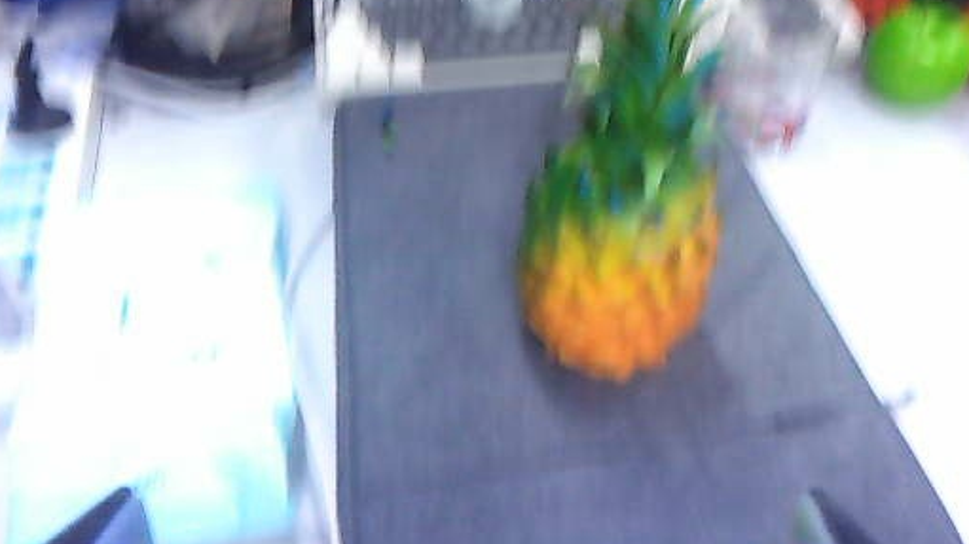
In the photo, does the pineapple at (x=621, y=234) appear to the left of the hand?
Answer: no
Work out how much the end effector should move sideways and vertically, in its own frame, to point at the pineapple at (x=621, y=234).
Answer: 3.9 cm right, 14.4 cm down
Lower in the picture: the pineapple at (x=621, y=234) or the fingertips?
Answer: the fingertips
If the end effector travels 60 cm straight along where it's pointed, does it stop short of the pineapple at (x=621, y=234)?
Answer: no
